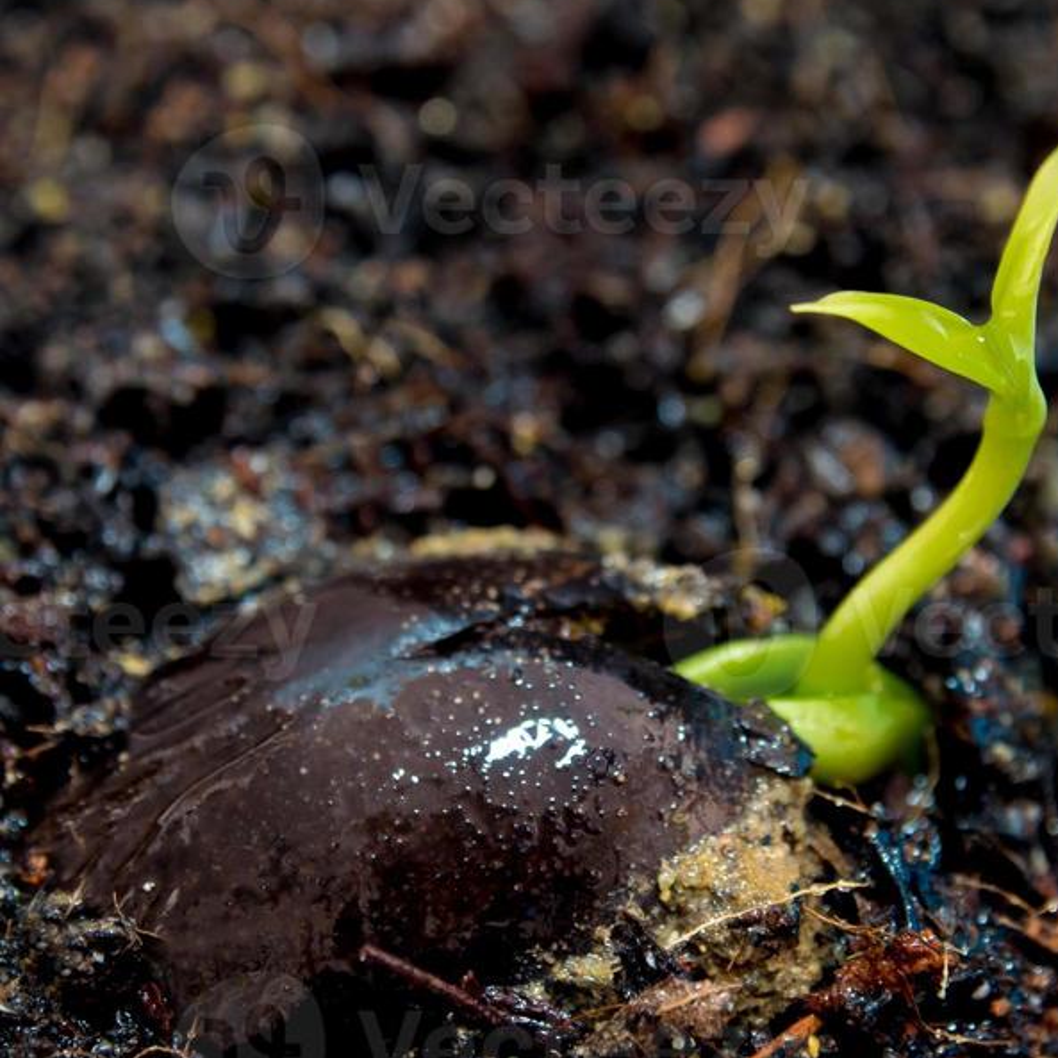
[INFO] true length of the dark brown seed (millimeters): 21
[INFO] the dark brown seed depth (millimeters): 61
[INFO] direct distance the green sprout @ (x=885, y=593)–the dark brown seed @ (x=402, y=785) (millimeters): 15
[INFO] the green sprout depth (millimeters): 65
